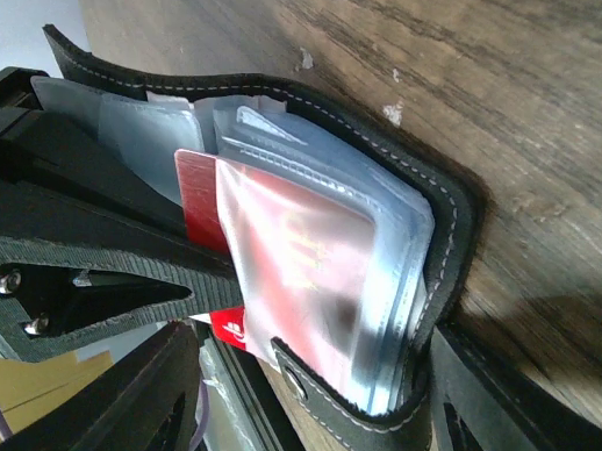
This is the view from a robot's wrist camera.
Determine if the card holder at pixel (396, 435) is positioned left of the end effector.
no
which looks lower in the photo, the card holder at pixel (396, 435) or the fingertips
the card holder at pixel (396, 435)
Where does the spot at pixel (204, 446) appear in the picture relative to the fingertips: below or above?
below
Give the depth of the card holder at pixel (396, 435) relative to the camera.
87 millimeters
